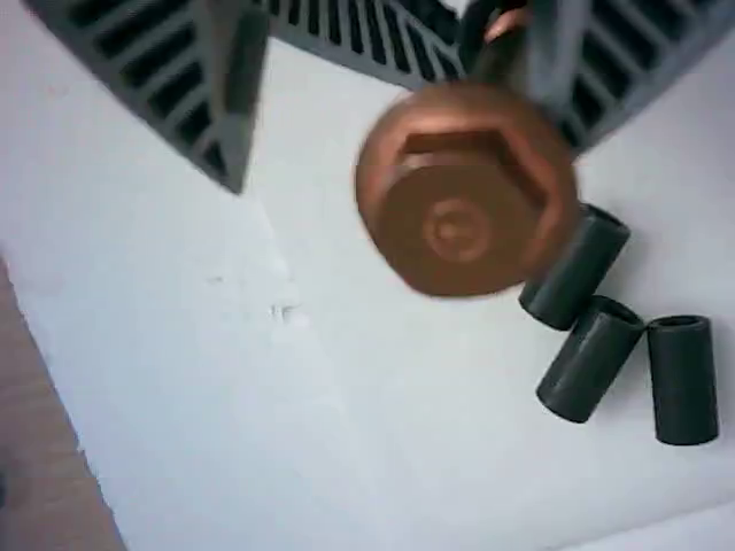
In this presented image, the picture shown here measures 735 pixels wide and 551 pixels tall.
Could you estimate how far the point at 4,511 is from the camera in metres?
0.268

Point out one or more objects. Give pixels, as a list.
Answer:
- copper bolt (465, 189)

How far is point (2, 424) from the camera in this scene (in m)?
0.274
